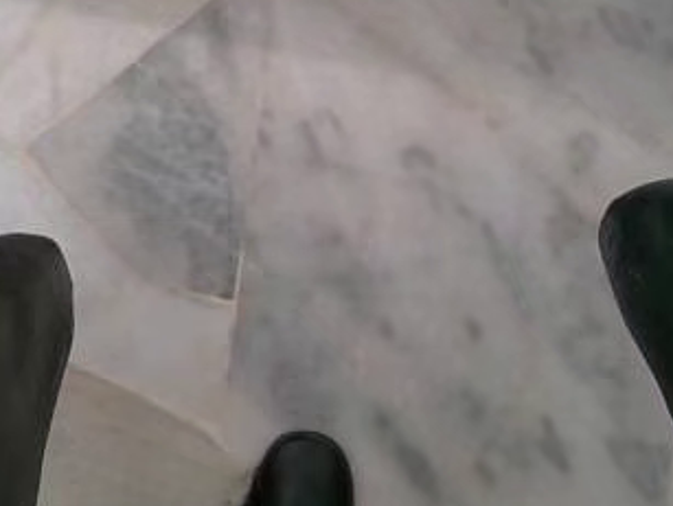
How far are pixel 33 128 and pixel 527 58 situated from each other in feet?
1.237

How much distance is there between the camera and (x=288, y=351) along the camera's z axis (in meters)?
0.654

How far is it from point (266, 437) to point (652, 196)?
0.579 metres

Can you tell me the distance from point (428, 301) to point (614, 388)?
0.144 metres

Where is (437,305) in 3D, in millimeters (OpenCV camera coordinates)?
(72, 39, 656)

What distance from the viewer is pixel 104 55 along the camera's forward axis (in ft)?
2.138

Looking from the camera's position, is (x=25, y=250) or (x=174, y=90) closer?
(x=25, y=250)

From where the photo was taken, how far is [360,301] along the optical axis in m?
0.655

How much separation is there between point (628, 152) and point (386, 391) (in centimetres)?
24.7

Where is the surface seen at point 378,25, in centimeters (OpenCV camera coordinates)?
(3.0, -17.1, 65.7)

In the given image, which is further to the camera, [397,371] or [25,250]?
[397,371]

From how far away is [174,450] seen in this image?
65.3cm

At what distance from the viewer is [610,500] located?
25.85 inches

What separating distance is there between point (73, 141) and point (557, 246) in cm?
37.0

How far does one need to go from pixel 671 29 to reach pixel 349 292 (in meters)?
0.305

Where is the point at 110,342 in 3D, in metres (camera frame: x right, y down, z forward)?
(-0.172, 0.069, 0.652)

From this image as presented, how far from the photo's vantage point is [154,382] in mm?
653

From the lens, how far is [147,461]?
2.142ft

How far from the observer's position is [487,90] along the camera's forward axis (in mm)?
659

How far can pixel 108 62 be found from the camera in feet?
2.138
